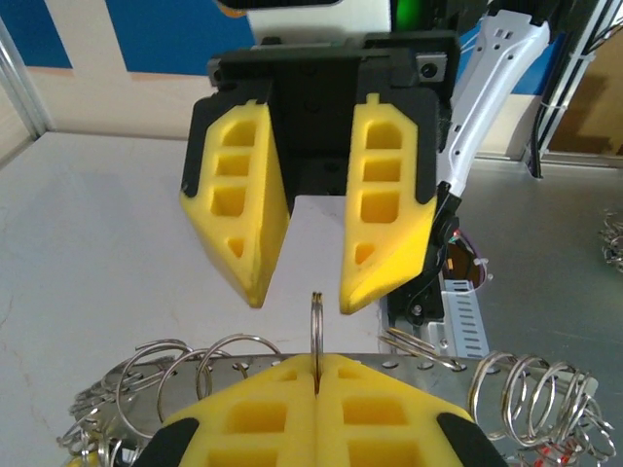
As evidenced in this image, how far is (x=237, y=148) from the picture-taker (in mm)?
123

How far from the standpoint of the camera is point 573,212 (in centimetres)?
63.6

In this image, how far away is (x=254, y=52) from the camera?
0.459 ft

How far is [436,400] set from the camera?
6.8 cm

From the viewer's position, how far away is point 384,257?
104 mm

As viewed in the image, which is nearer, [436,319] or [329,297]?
[436,319]

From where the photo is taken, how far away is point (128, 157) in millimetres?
745

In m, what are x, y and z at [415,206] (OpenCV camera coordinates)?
(0.029, -0.007, 0.107)

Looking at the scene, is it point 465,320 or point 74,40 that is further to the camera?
point 74,40

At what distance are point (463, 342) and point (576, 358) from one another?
130mm

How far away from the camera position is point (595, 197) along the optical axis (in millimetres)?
663

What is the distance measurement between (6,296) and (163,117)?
443mm

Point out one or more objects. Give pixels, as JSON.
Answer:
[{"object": "thin grey metal ring", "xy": [316, 326]}]

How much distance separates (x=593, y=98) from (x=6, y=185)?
1199 mm

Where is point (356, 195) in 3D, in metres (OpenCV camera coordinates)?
(0.013, -0.011, 0.110)

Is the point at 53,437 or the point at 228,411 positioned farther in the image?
the point at 53,437

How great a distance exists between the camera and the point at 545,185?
27.10 inches

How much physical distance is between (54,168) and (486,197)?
2.600 ft
